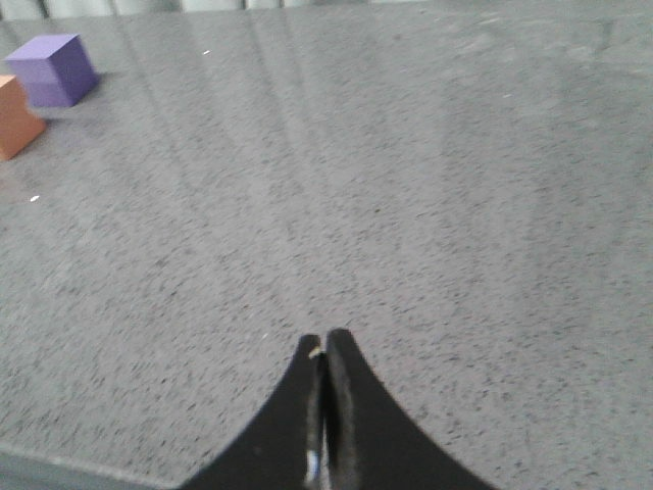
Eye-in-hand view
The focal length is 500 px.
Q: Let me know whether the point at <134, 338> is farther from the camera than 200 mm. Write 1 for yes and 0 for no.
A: 1
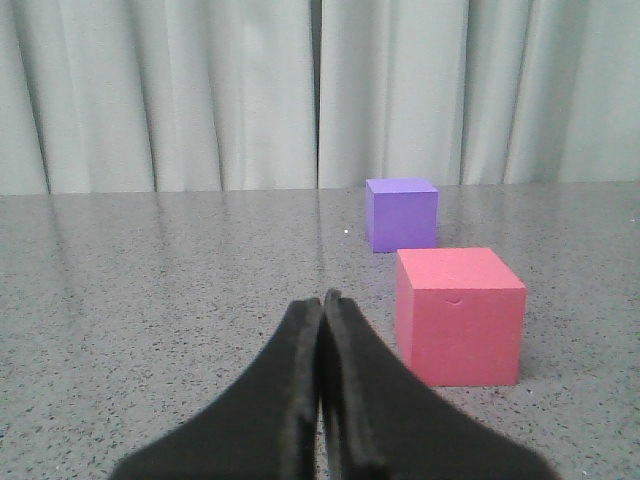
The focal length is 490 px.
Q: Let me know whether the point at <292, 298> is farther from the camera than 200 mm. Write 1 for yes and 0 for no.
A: 1
